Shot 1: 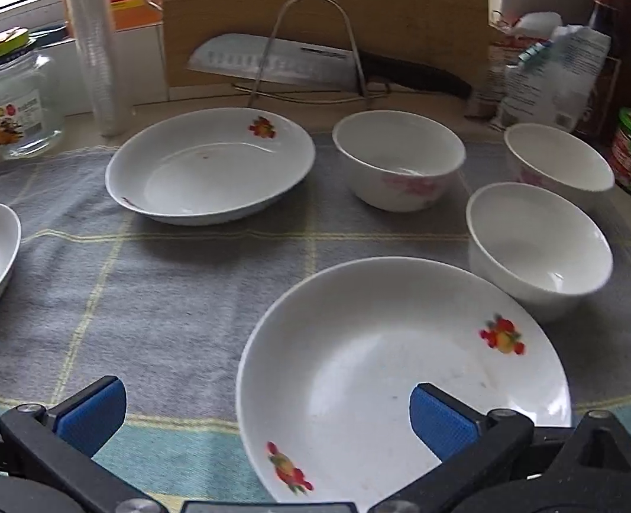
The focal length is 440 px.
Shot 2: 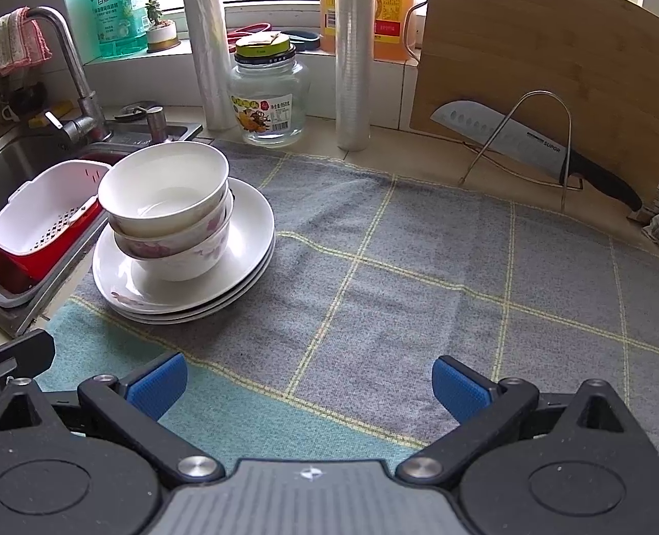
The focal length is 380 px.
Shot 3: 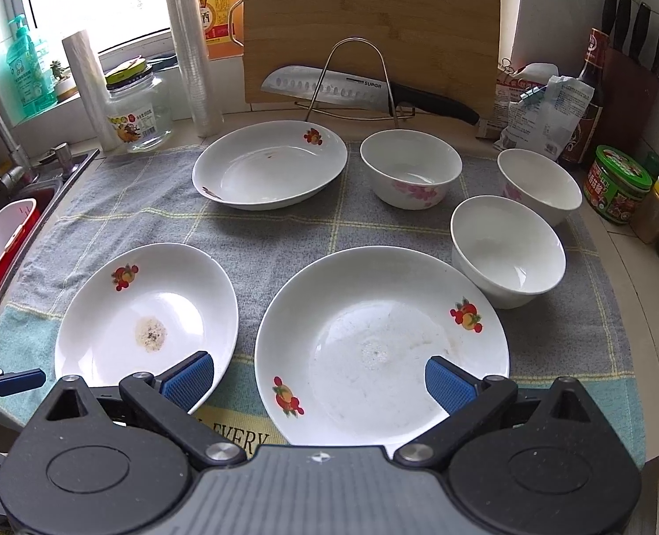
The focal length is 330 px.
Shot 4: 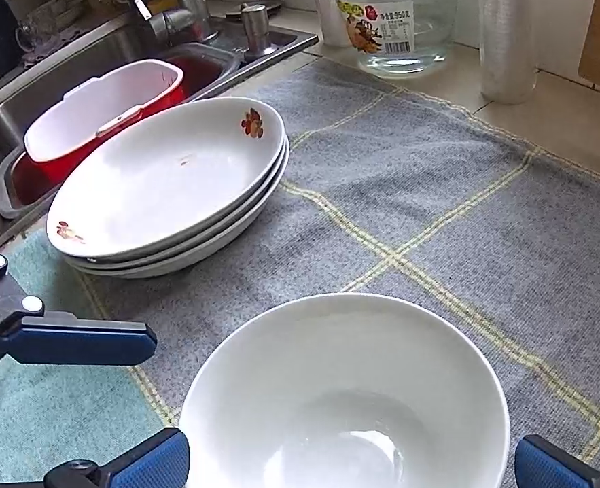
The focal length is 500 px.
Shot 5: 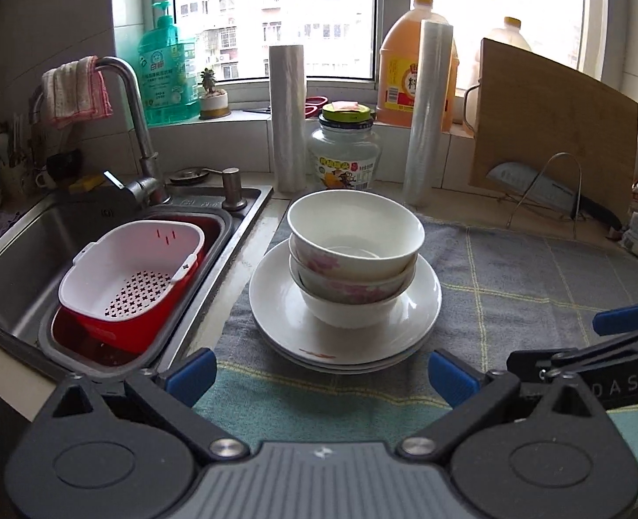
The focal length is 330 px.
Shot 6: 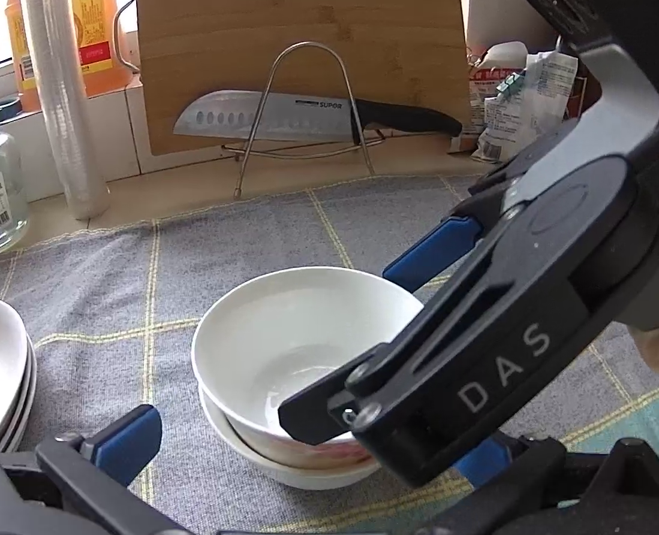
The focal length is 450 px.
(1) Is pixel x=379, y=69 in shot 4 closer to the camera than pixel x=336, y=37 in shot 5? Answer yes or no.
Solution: Yes.
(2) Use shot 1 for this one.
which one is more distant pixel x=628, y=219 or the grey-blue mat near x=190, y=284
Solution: pixel x=628, y=219
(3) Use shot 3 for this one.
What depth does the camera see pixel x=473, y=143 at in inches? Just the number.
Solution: 18
